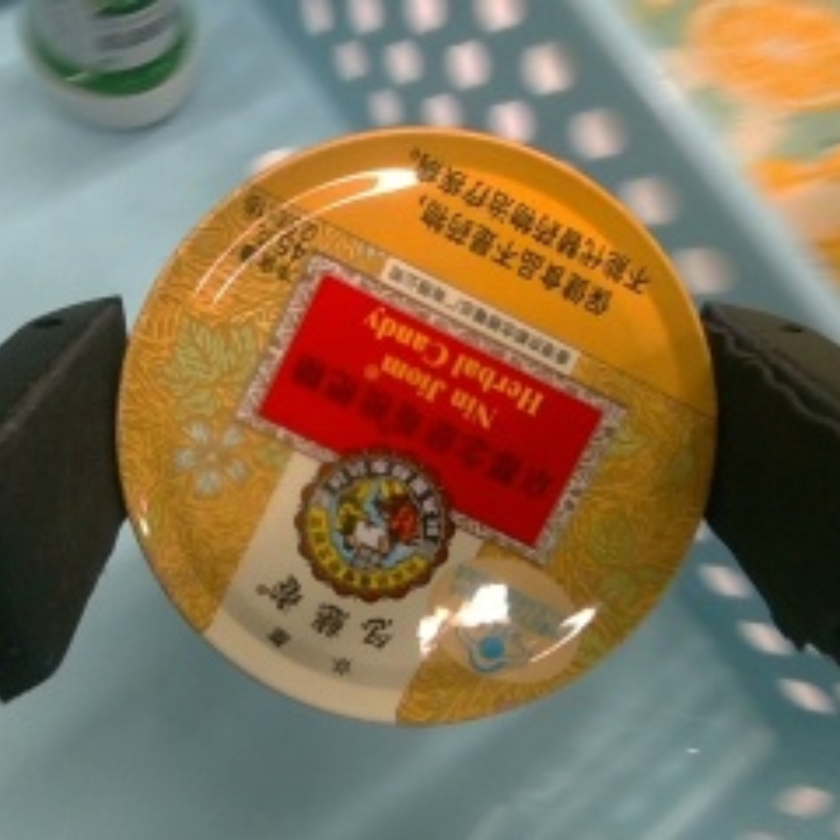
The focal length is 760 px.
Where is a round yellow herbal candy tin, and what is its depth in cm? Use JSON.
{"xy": [414, 428], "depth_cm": 8.0}
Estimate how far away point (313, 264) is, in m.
0.08
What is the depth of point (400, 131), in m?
0.08
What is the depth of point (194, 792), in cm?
16.0
